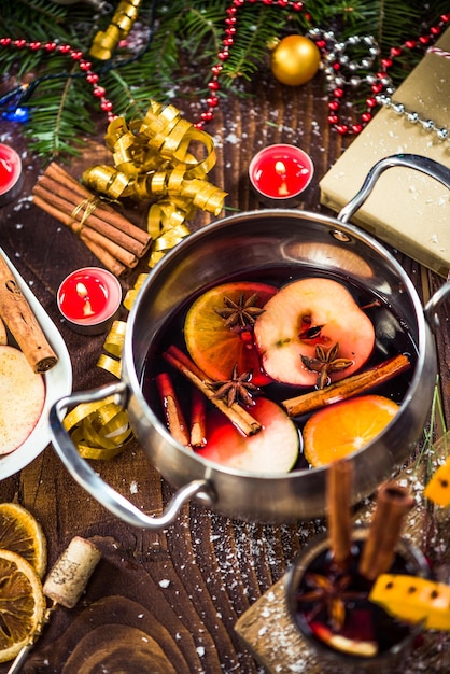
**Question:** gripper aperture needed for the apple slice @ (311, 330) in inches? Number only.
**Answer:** 2.8

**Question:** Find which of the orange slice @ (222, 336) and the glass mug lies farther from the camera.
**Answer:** orange slice

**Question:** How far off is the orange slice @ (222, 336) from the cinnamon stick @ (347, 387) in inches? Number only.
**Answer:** 3.4

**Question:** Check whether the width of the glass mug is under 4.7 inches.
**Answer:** yes

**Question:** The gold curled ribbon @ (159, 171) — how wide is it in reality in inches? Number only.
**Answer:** 3.3

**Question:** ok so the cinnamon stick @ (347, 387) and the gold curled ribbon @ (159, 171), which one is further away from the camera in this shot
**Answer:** gold curled ribbon

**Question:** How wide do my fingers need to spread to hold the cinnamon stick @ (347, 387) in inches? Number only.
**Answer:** 0.4

